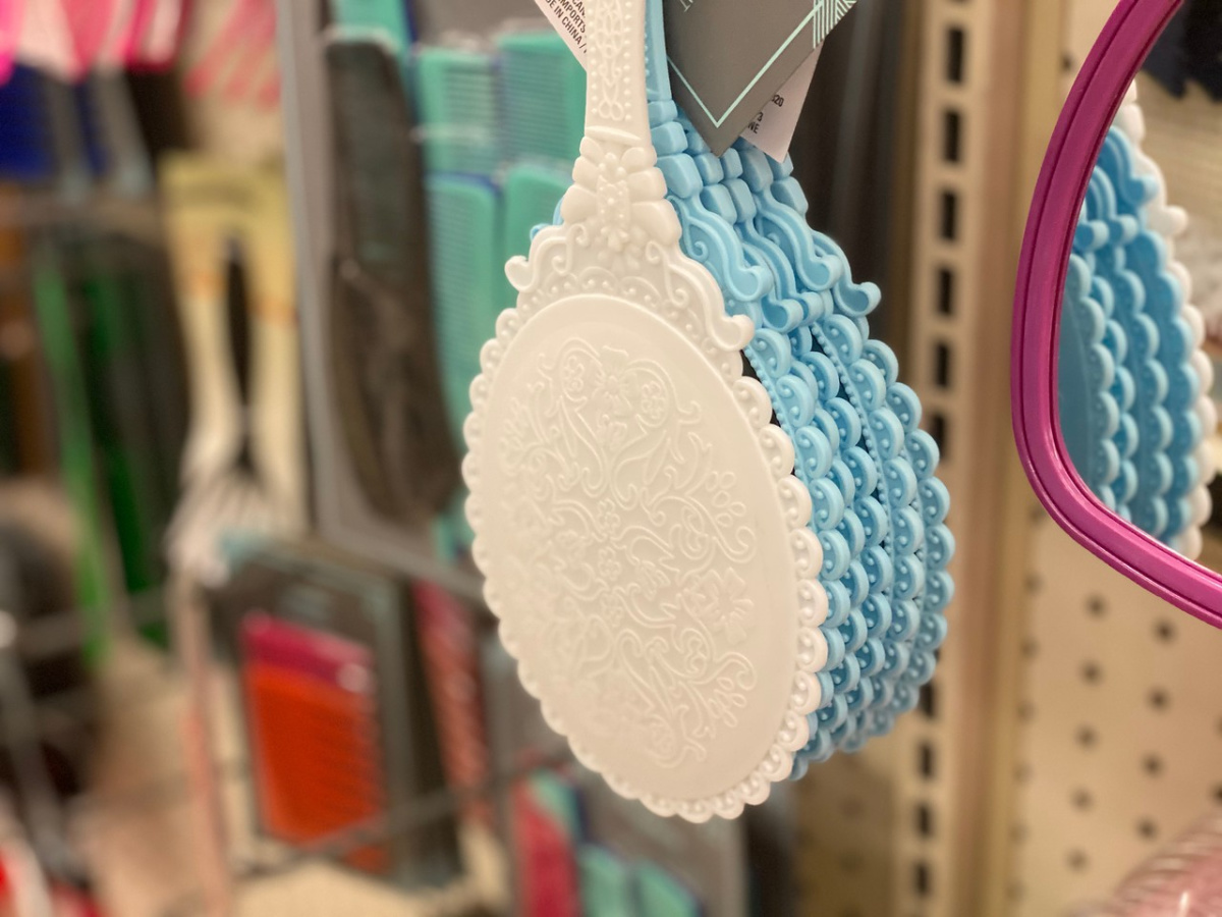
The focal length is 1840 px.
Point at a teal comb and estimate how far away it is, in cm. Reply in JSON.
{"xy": [462, 280], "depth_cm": 64.0}
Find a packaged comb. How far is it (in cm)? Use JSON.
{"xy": [337, 708], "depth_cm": 87.0}
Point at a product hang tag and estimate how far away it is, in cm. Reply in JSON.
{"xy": [782, 111], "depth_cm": 45.3}
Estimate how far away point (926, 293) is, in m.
0.558
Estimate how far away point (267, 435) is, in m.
0.884
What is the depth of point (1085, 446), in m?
0.479
